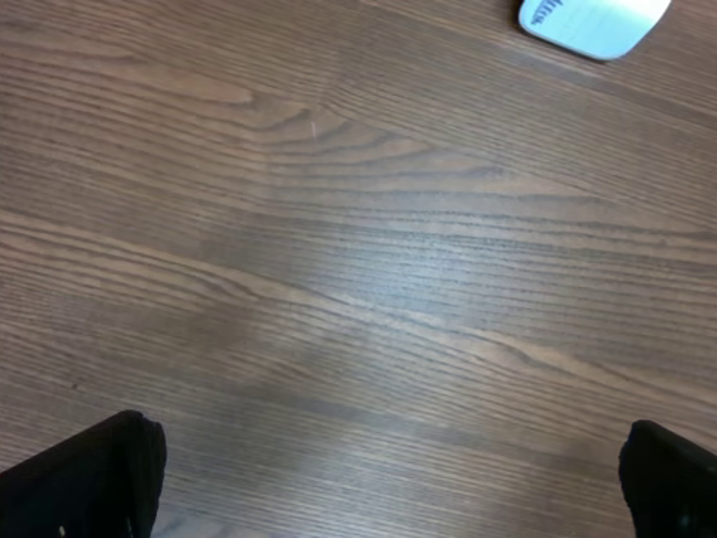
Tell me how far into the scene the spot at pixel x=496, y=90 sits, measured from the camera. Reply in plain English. Estimated at 355 mm.
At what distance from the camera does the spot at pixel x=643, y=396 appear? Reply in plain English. 346 mm, roughly.
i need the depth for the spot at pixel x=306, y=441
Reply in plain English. It's 324 mm away.
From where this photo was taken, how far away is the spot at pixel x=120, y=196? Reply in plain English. Roughly 327 mm.
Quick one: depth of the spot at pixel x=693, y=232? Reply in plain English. 361 mm or so.
